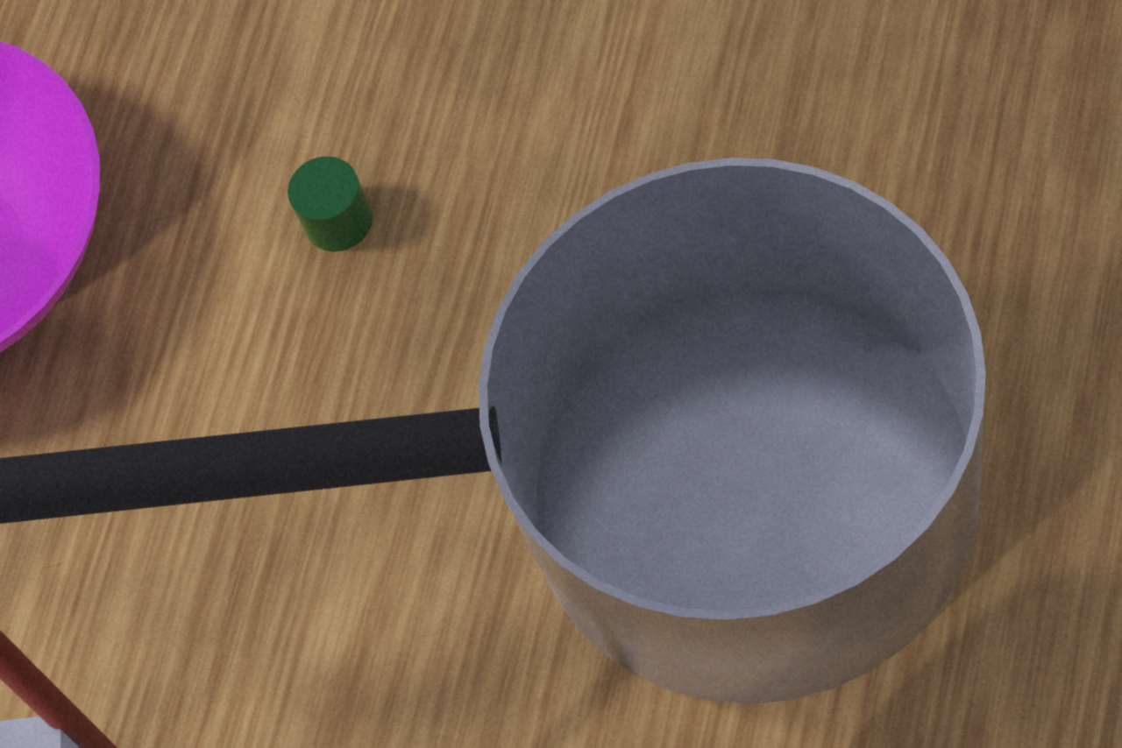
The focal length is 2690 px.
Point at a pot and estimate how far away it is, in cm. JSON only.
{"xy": [677, 431], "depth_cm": 99.5}
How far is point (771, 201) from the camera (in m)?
0.953
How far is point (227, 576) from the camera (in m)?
1.001
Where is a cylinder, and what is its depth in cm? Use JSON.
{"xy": [330, 203], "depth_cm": 103.2}
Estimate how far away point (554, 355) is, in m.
0.981
